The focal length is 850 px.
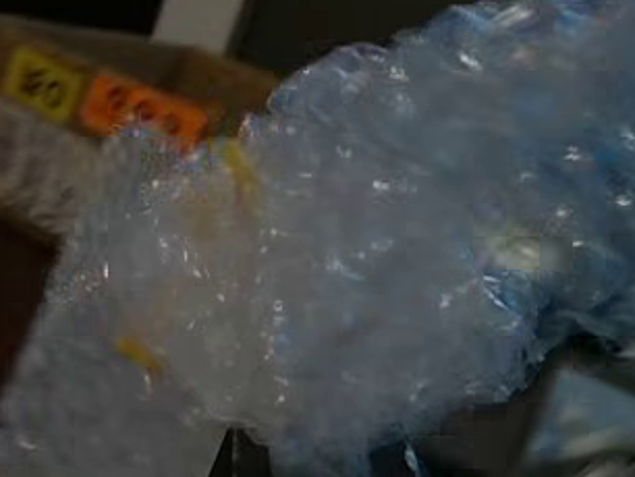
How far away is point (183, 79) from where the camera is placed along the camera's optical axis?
1.125 m

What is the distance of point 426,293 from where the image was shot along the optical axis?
9.0 centimetres

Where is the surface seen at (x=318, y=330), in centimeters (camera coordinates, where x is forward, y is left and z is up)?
(8.9, 0.0, -1.0)

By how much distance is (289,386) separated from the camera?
8.7 cm

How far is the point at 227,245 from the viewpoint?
0.105 meters

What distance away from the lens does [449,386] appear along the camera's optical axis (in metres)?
0.085

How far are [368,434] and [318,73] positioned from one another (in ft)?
0.181

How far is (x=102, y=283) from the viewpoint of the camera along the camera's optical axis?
125 millimetres

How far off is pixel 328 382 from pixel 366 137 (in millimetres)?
34

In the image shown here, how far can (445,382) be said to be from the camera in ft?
0.279

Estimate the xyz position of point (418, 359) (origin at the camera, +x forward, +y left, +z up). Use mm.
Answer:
(86, -10, -12)

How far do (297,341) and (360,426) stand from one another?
0.46 inches

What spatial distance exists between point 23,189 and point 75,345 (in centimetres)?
67.2

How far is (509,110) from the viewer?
10.1cm
